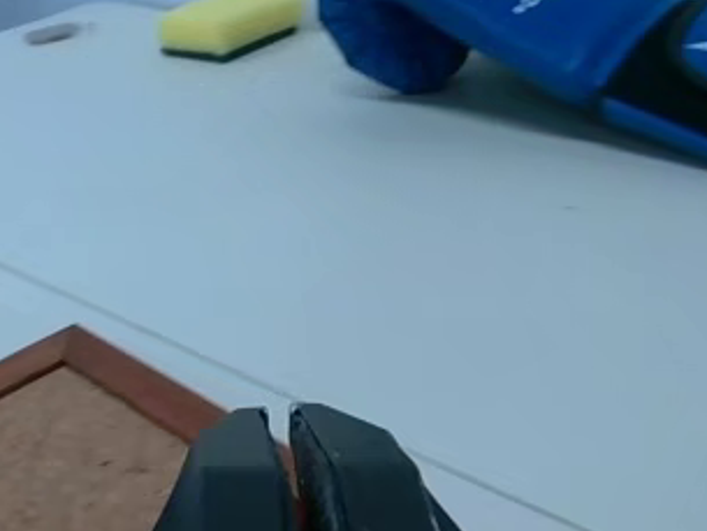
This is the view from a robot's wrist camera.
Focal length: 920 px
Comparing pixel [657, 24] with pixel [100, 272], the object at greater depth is pixel [657, 24].
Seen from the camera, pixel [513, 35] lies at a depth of 54.5 centimetres.
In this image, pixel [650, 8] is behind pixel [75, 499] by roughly 29.8 centimetres.
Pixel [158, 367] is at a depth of 34.9 centimetres.
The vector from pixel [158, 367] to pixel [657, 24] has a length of 34.6 centimetres.
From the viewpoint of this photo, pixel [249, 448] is 7.9 centimetres away.
